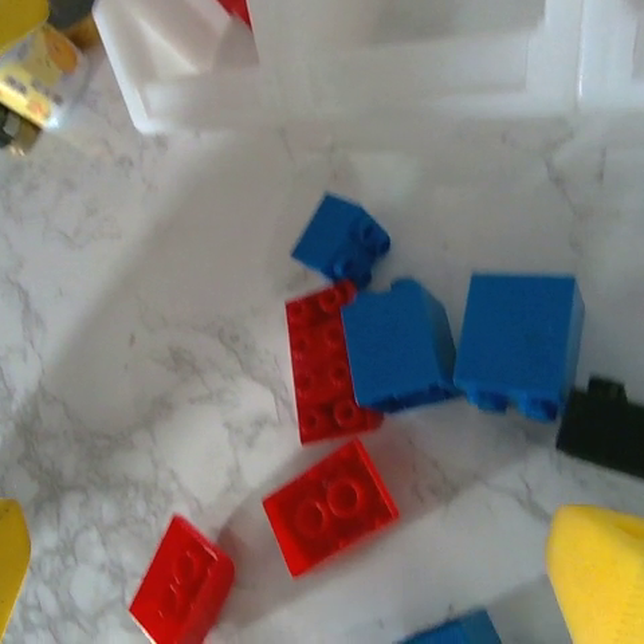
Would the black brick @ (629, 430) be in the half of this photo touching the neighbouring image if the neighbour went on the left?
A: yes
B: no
B
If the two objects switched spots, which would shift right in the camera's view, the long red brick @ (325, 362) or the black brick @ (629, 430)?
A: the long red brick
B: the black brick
A
